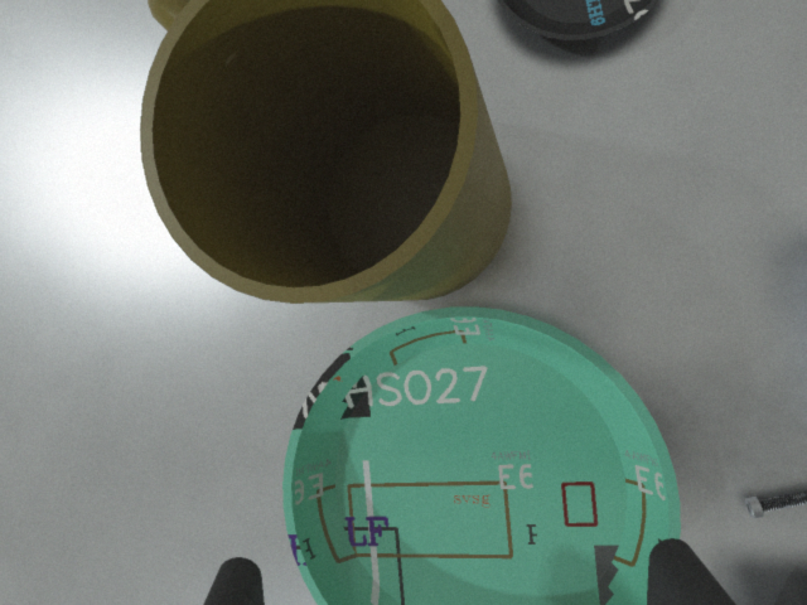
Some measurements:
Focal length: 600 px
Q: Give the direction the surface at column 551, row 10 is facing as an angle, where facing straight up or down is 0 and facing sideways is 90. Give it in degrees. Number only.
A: 1
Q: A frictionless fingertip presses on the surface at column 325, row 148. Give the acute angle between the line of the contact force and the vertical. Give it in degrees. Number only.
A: 90
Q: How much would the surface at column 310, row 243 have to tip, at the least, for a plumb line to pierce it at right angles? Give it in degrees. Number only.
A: 90
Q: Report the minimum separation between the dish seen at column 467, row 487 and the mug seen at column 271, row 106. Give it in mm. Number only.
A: 4
